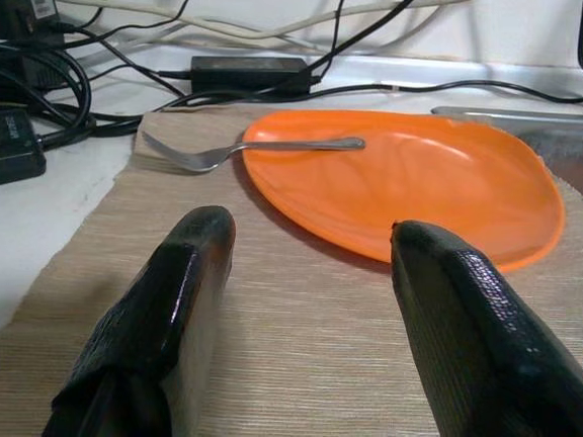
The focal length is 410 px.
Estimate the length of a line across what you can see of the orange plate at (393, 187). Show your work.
Real size: about 21.3 cm
Opposite edges: (250, 176), (561, 200)
Size in pixels = sqrt((561 - 250)^2 + (200 - 176)^2) = 312 px
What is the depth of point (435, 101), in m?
0.480
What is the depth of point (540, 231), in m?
0.254
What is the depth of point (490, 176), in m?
0.317
